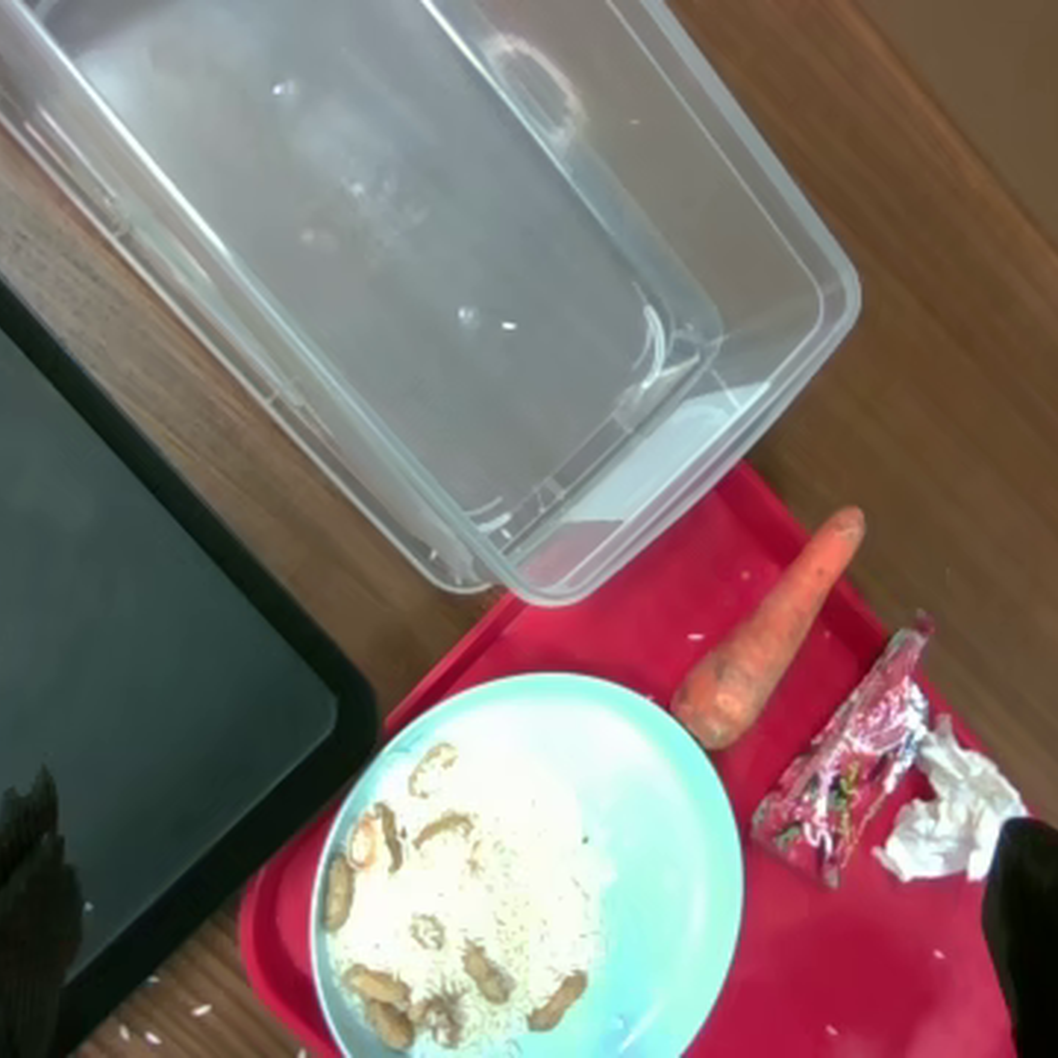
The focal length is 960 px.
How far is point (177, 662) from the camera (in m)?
0.359
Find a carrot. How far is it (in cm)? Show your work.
Position in the image: (736, 677)
Edge pixels: (691, 730), (857, 547)
Apparent size = √((857 - 691)² + (730 - 547)²) = 247 px
True size ≈ 11.5 cm
Depth = focal length × true size / apparent size = 960 × 11.5 / 247 = 44.7 cm
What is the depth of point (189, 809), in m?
0.355
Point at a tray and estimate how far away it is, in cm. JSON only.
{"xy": [859, 980], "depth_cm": 45.4}
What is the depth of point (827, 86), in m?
0.499
